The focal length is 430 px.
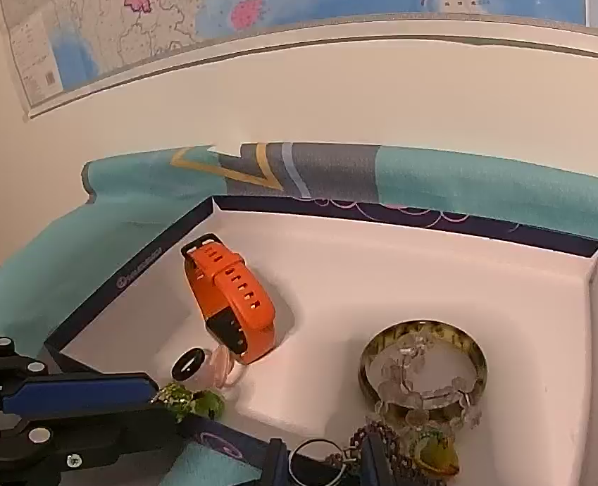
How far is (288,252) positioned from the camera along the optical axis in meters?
0.314

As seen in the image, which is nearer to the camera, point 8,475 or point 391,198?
point 8,475

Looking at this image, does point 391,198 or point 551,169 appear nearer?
point 551,169

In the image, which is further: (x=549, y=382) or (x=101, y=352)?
(x=101, y=352)

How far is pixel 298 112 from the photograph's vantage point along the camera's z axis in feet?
1.275

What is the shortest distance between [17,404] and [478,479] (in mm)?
183

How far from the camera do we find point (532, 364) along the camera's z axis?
0.188 metres

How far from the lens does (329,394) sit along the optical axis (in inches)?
7.77

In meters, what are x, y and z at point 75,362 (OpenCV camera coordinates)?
(-0.125, 0.059, 0.210)

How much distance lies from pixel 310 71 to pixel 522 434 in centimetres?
32.4

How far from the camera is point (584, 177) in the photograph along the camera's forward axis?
0.888 feet

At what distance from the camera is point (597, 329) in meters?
0.189

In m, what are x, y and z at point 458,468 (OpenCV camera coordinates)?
(0.064, 0.086, 0.145)

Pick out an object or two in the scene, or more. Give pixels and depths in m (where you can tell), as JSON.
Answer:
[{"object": "orange watch", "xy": [234, 302], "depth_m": 0.193}, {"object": "white floor", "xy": [565, 309], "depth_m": 0.215}, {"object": "silver ring", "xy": [315, 465]}, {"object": "black ring", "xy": [189, 363]}]

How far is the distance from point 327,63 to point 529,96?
16.5cm

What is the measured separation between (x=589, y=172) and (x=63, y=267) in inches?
18.53

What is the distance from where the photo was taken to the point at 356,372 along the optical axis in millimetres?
205

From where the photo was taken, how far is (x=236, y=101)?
16.46 inches
